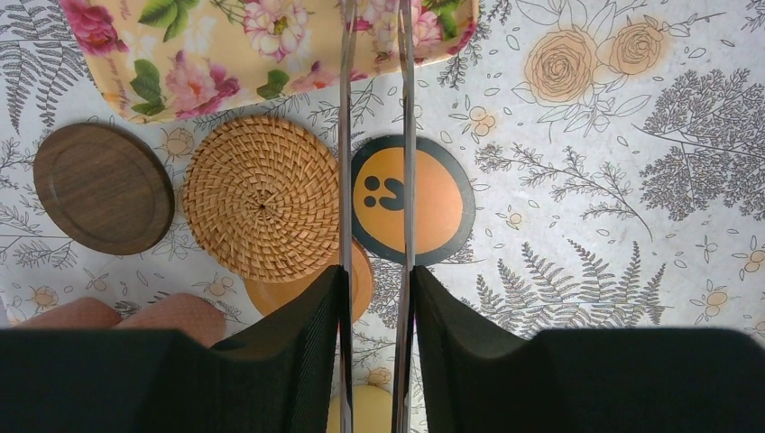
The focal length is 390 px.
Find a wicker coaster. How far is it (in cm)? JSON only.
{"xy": [262, 198], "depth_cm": 24.3}
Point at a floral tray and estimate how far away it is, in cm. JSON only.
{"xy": [189, 58], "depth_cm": 22.1}
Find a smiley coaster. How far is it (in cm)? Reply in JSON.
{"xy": [445, 198], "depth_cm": 24.7}
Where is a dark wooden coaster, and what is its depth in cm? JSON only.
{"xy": [102, 182], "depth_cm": 24.8}
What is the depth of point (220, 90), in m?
0.23
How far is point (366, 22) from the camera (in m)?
0.21
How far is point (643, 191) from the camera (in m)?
0.24
